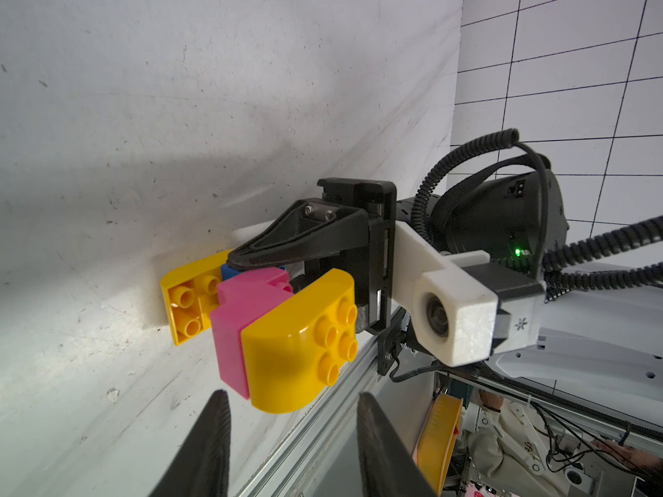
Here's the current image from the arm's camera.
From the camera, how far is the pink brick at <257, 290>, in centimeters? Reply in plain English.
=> The pink brick at <257, 290> is at a depth of 13.2 centimeters.
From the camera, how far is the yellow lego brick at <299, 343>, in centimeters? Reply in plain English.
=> The yellow lego brick at <299, 343> is at a depth of 10.0 centimeters.
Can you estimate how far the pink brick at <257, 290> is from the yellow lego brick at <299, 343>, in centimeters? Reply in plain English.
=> The segment joining the yellow lego brick at <299, 343> and the pink brick at <257, 290> has a length of 4.0 centimeters.
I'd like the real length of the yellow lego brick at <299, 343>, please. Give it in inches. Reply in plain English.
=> In the real world, the longest dimension of the yellow lego brick at <299, 343> is about 2.0 inches.
